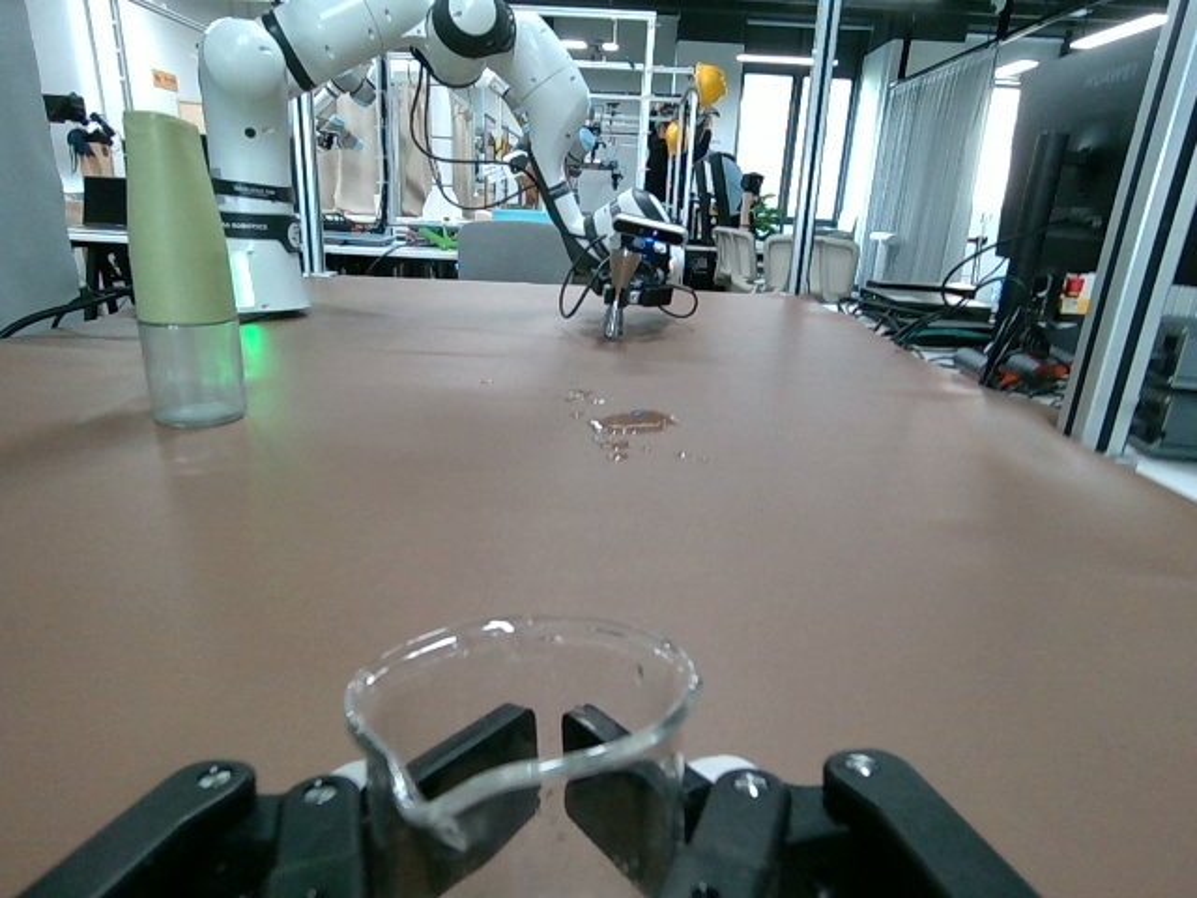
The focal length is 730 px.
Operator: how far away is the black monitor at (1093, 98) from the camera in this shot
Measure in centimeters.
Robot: Around 104.3 cm.
